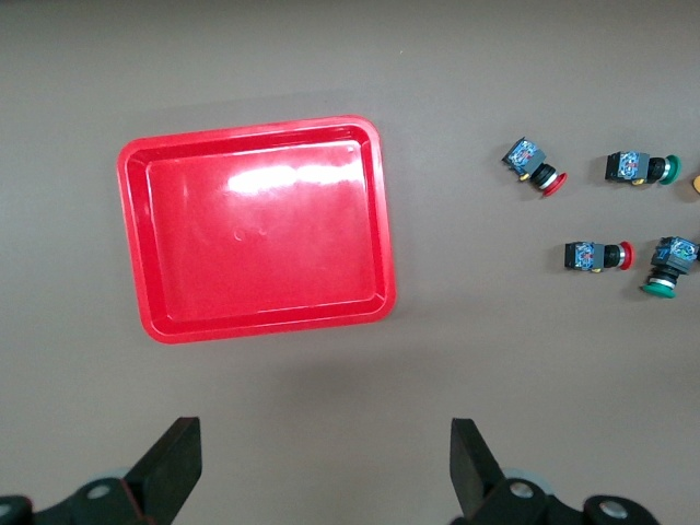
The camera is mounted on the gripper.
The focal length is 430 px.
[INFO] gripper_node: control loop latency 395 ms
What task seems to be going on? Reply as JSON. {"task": "probably picking up the small parts and placing them in the tray"}
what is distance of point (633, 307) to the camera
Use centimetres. 58.5
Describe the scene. A shiny tray lies on a plain grey surface, with several small camera-like or button-like parts with red or green ends scattered to its right. Two dark gripper fingers reach in from the bottom edge.
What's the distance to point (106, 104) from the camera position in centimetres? 54.5
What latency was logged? The logged control loop latency was 395 ms.
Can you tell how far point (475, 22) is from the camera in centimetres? 54.3
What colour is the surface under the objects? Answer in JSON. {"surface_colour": "grey"}
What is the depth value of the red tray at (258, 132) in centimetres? 52.4
